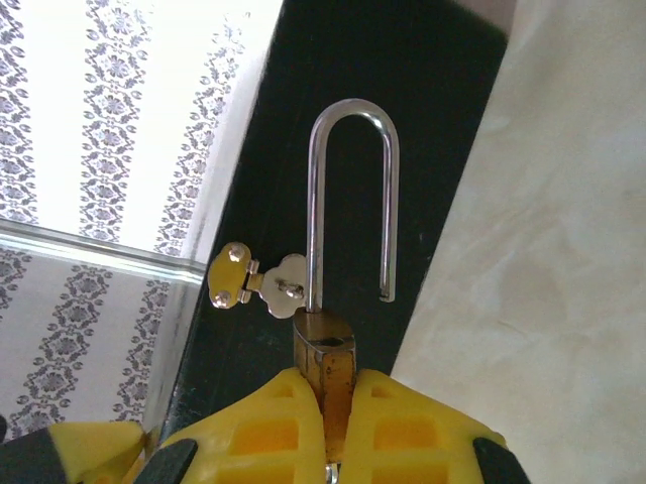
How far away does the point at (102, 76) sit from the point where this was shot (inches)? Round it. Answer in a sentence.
Along the camera's viewing axis, the point at (102, 76) is 20in out.
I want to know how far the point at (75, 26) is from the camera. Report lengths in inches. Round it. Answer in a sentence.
The point at (75, 26) appears at a camera distance of 18in.
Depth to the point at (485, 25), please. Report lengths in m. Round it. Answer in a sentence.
From where the picture was taken, the point at (485, 25) is about 0.15m away.
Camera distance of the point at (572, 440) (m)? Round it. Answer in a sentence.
From the viewpoint of this photo, the point at (572, 440) is 0.10m away.
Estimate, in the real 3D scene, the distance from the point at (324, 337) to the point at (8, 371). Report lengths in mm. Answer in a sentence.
The actual distance between the point at (324, 337) and the point at (8, 371) is close to 734mm.
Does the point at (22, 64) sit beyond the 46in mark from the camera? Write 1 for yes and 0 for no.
0
